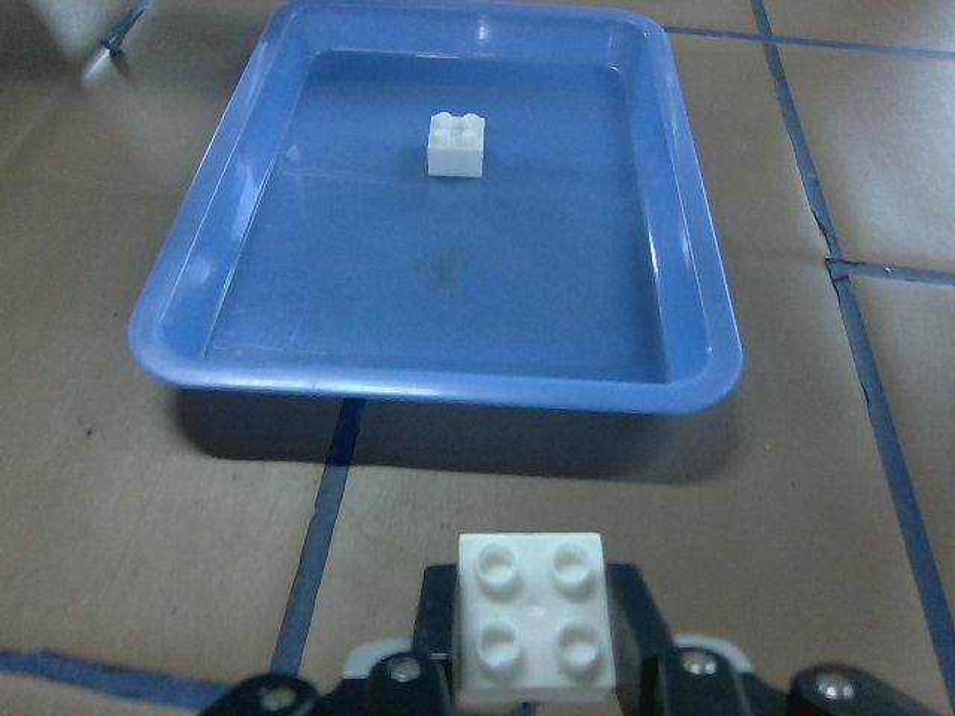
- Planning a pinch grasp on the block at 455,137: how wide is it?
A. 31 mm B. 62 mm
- A. 31 mm
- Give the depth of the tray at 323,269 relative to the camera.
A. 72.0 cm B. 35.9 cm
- B. 35.9 cm
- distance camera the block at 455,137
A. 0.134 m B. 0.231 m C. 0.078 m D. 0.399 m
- D. 0.399 m
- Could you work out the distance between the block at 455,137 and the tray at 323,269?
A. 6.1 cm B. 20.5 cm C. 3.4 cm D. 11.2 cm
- D. 11.2 cm
